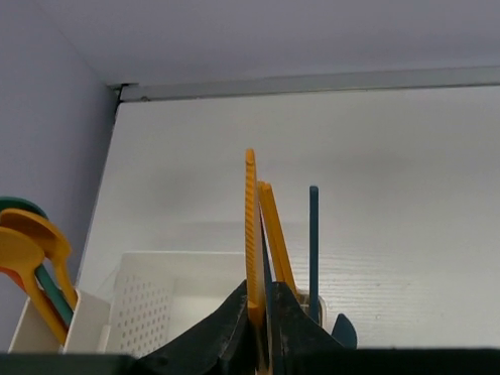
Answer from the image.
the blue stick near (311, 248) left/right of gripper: right
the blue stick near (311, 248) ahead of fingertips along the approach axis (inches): 6.2
